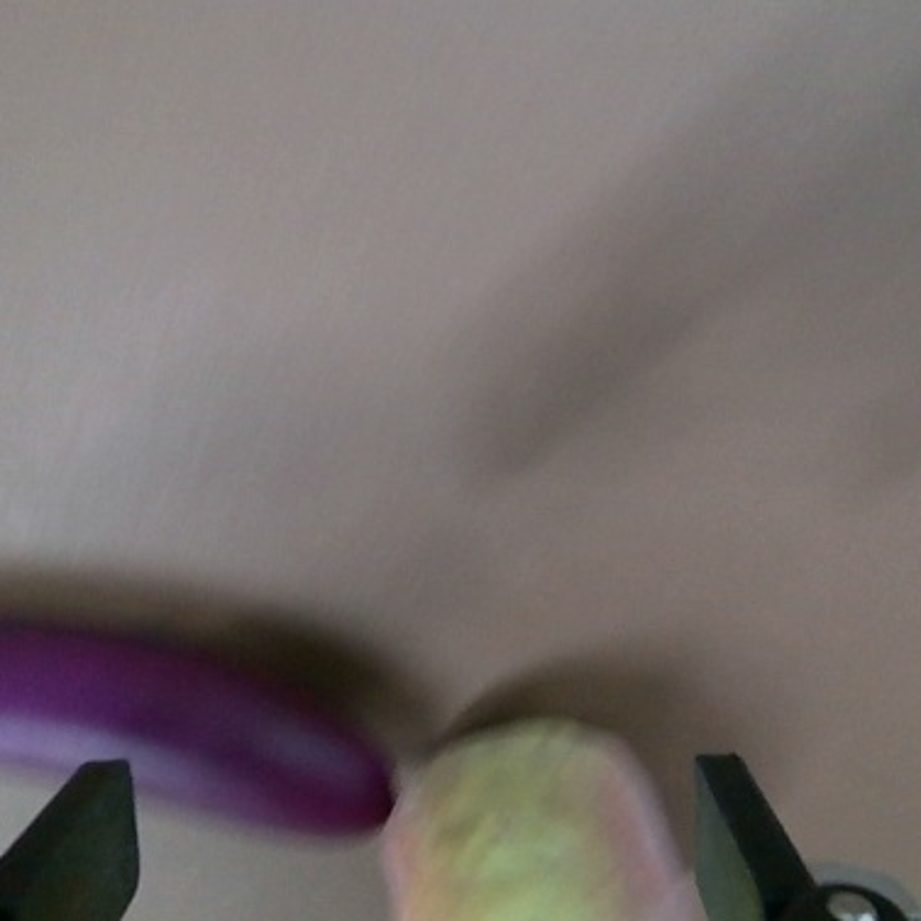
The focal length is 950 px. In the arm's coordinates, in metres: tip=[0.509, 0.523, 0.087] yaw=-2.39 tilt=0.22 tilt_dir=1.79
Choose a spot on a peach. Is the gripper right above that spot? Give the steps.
Peach: at (531, 868)
Going straight down, the gripper lands at: (467, 566)
Offset right in the picture: about 0.018 m
Offset up in the picture: about -0.043 m
Picture right, in the arm's axes = (cos(yaw), sin(yaw)) = (cos(-2.39), sin(-2.39)) = (-0.731, -0.683)
Picture up, in the arm's axes = (-sin(yaw), cos(yaw)) = (0.683, -0.731)
Move = offset right * picture right + offset up * picture up = 0.018 * (-0.731, -0.683) + (-0.043) * (0.683, -0.731) = (-0.043, 0.019) m
Target = tip + move = (0.509, 0.523) + (-0.043, 0.019) = (0.466, 0.542) m
Length of the move = sqrt((-0.043)^2 + 0.019^2) = 0.047 m
Lined up (within 0.02 m)? 0.047 >= 0.02, so no
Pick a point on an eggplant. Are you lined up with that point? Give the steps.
Eggplant: at (30, 695)
Going straight down, the gripper lands at: (467, 566)
Offset right in the picture: about -0.113 m
Offset up in the picture: about -0.031 m
Picture right, in the arm's axes = (cos(yaw), sin(yaw)) = (cos(-2.39), sin(-2.39)) = (-0.731, -0.683)
Picture up, in the arm's axes = (-sin(yaw), cos(yaw)) = (0.683, -0.731)
Move = offset right * picture right + offset up * picture up = -0.113 * (-0.731, -0.683) + (-0.031) * (0.683, -0.731) = (0.061, 0.100) m
Target = tip + move = (0.509, 0.523) + (0.061, 0.100) = (0.570, 0.623) m
Length of the move = sqrt(0.061^2 + 0.100^2) = 0.117 m
Lined up (within 0.02 m)? 0.117 >= 0.02, so no
